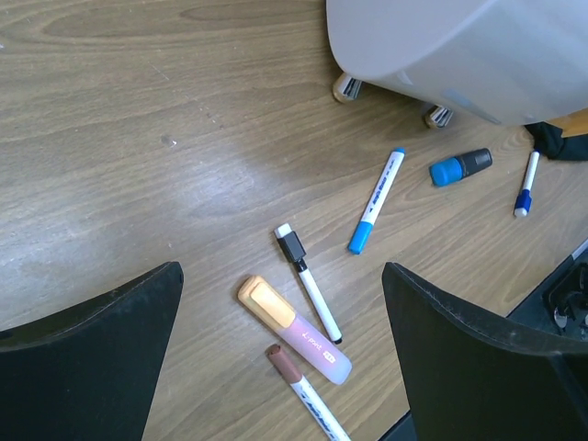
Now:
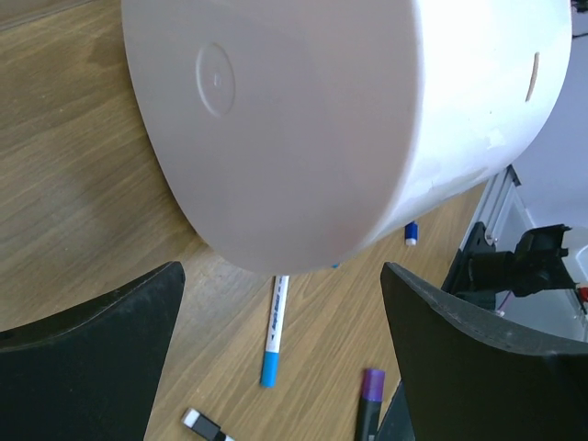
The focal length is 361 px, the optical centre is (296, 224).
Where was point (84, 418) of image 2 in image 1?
on the gripper
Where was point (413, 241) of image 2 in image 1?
[524, 211]
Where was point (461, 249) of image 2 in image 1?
[574, 257]
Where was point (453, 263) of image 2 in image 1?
[561, 265]
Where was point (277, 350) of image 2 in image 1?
[372, 223]
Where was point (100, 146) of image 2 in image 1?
out of view
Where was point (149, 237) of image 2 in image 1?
[294, 74]
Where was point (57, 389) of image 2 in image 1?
on the gripper
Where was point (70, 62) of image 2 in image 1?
out of view
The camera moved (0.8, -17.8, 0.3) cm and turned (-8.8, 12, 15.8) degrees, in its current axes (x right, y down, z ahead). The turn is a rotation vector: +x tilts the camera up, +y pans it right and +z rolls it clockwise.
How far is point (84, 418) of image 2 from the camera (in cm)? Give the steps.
In image 1: it moves with the camera, so can't triangulate
Depth ≈ 8.1 cm
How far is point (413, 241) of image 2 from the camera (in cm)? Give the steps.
In image 1: (524, 211)
Lens distortion: small
Without the rotation = (524, 211) rotated by (8.8, -12, -15.8) degrees = (417, 111)
Shift in y = 111 − 241 = -130 px
Pixels from centre = 111 − 224 = -113 px
Depth = (focal length × move down − pixels from centre × move ahead) / shift = (361 × (-17.8) − (-113) × 0.3) / (-130) = (-6425.8 − (-33.9)) / (-130) = -6391.9 / (-130) = 49.2 cm
